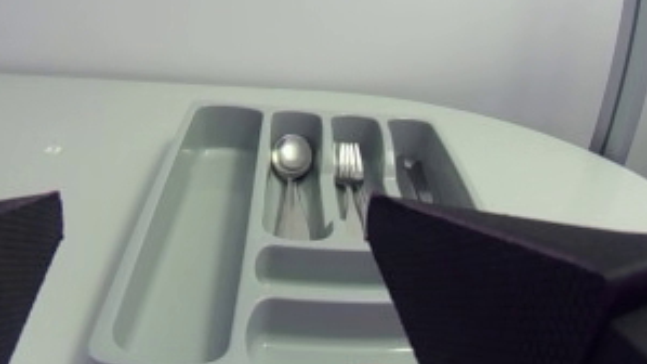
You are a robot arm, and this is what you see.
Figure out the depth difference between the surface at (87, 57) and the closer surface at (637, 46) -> About 0.13 m
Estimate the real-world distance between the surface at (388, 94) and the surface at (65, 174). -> About 0.54 m
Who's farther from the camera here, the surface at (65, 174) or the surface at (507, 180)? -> The surface at (507, 180)
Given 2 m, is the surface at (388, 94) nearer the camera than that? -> Yes
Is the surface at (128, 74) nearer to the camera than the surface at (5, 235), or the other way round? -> The surface at (5, 235)
